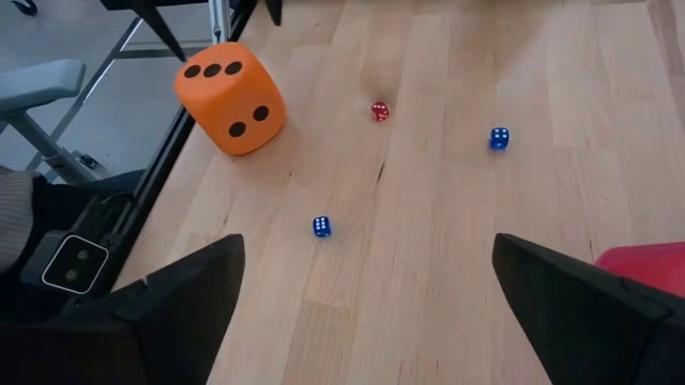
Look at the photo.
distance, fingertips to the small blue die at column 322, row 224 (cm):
18.6
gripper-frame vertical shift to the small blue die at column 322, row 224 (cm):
down 7.3
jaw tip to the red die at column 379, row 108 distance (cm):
26.0
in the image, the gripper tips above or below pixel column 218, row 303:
above
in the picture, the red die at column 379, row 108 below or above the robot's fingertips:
above
